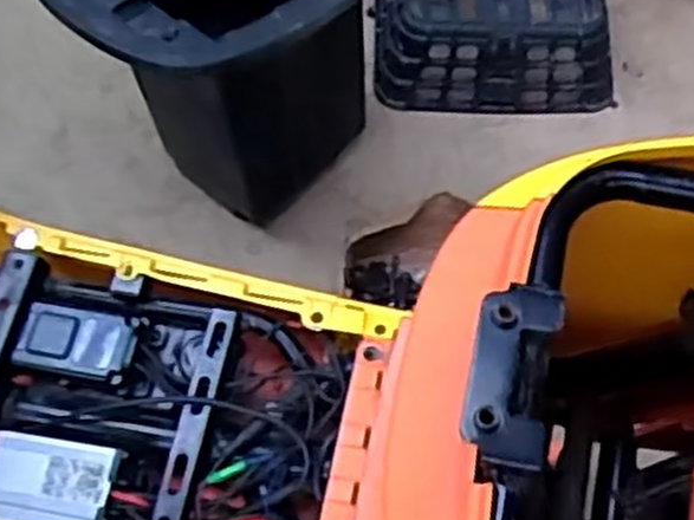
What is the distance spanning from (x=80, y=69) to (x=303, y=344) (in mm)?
690

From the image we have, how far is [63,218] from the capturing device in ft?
3.709

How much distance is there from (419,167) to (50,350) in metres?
0.531

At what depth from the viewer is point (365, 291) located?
1.042 meters

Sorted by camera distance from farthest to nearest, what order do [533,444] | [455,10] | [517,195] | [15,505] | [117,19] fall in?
1. [455,10]
2. [117,19]
3. [15,505]
4. [517,195]
5. [533,444]

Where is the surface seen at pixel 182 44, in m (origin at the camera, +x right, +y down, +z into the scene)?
(-0.137, -0.181, 0.792)

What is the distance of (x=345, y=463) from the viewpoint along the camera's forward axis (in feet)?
2.226

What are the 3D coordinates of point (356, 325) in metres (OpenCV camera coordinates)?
(0.008, 0.051, 0.728)

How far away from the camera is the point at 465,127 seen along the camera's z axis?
3.901ft

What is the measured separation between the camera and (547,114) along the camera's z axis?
119.5cm

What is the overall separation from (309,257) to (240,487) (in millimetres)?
416

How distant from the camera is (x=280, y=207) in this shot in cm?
109.2

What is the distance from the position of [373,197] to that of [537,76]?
0.868 feet

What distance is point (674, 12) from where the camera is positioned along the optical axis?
50.89 inches

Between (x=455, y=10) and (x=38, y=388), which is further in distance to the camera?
(x=455, y=10)

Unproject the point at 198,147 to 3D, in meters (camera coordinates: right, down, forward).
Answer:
(-0.156, -0.119, 0.996)

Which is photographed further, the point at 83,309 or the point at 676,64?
the point at 676,64

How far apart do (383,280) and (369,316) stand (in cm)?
33.0

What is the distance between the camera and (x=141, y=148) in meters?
1.195

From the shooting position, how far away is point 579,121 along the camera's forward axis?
1.188 metres

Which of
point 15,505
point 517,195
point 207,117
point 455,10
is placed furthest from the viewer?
point 455,10

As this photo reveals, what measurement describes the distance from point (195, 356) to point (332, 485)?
153mm

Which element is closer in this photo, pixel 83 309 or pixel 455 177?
pixel 83 309
